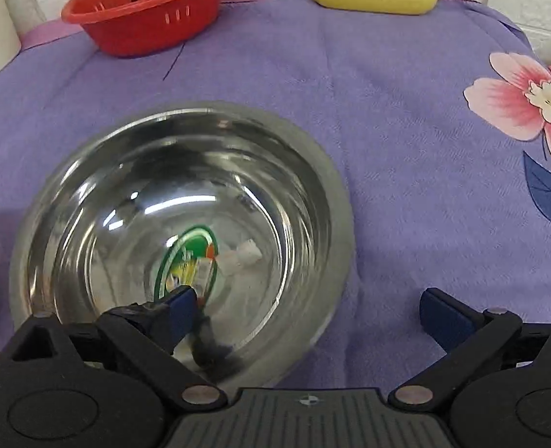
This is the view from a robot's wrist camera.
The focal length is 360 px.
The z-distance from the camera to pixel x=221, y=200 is 6.1 in.
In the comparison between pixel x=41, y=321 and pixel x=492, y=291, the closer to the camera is pixel x=41, y=321.
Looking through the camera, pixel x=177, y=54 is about 11.6 in away.
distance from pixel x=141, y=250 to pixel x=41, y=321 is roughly 2.9 in
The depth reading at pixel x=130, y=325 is 3.3 in.
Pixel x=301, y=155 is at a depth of 5.5 in.
